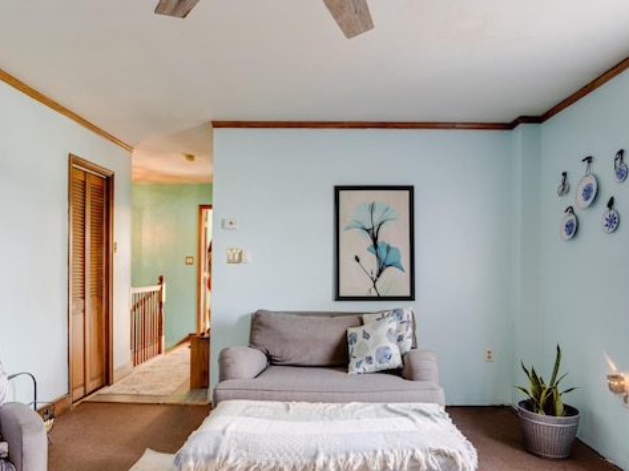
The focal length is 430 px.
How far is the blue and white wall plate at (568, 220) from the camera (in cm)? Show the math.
Edge pixels: (571, 205), (567, 240)
Physical size ≈ 25.7 cm
Size in pixels = sqrt((571 - 567)^2 + (240 - 205)^2) = 35 px
Distance = focal length * physical size / size in pixels = 430 * 25.7 / 35 = 315.7 cm
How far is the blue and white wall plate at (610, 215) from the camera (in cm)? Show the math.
Edge pixels: (610, 196), (610, 233)
Physical size ≈ 22.7 cm
Size in pixels = 233 - 196 = 37 px
Distance = focal length * physical size / size in pixels = 430 * 22.7 / 37 = 263.8 cm
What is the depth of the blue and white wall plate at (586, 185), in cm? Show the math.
Edge pixels: (592, 156), (580, 208)
Physical size ≈ 36.3 cm
Size in pixels = sqrt((592 - 580)^2 + (208 - 156)^2) = 53 px
Distance = focal length * physical size / size in pixels = 430 * 36.3 / 53 = 294.5 cm
